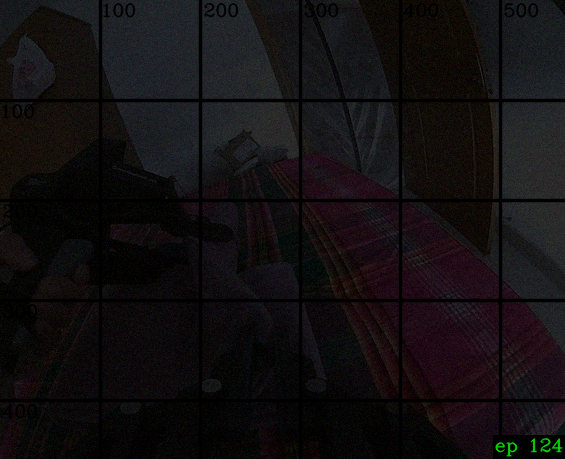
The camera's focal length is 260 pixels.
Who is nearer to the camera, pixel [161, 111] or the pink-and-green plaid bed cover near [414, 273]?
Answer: The pink-and-green plaid bed cover near [414, 273].
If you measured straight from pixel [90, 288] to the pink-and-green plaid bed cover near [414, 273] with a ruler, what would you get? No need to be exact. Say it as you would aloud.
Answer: Five hundred nine millimetres.
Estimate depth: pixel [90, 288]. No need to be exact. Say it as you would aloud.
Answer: Three hundred eighty-three millimetres.
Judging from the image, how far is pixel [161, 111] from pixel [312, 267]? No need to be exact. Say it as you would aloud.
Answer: One thousand five hundred twenty-nine millimetres.
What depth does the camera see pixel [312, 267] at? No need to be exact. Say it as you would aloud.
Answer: Two hundred fifty-six millimetres.
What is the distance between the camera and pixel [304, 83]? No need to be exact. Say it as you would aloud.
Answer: One thousand six hundred forty-two millimetres.
